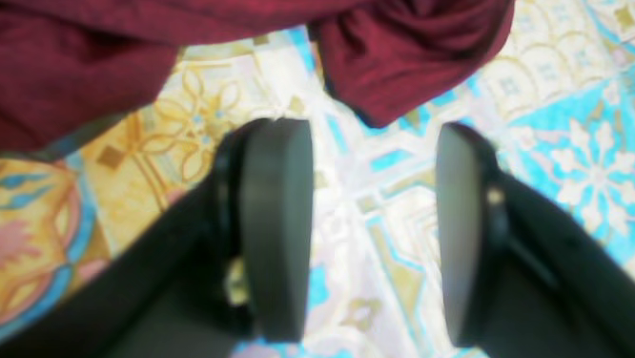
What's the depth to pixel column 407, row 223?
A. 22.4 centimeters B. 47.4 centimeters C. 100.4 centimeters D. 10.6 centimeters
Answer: A
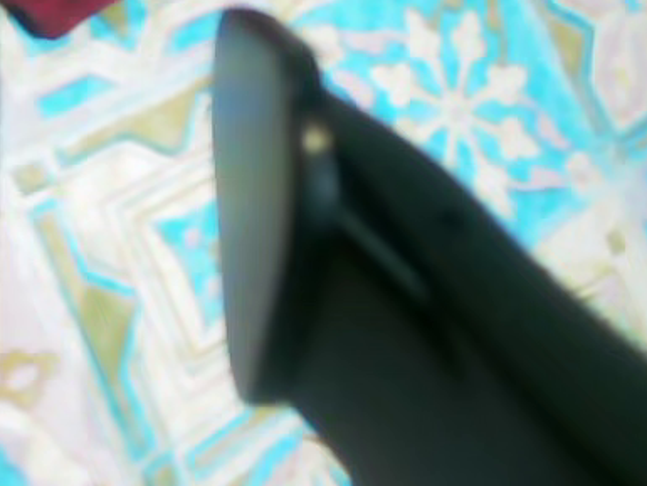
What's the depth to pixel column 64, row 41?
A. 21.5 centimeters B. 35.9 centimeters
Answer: A
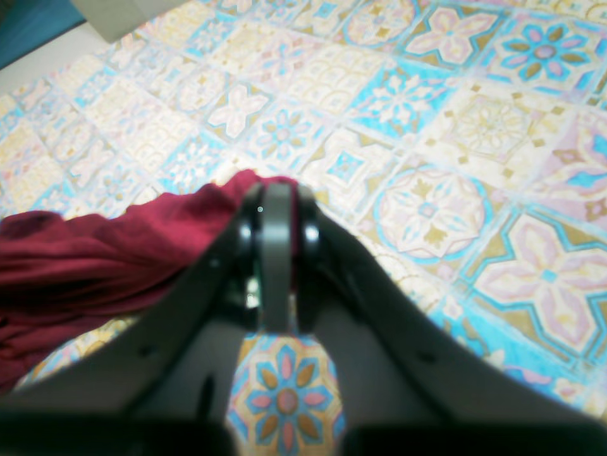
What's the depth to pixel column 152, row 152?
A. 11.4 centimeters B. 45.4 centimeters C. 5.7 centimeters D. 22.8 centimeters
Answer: B
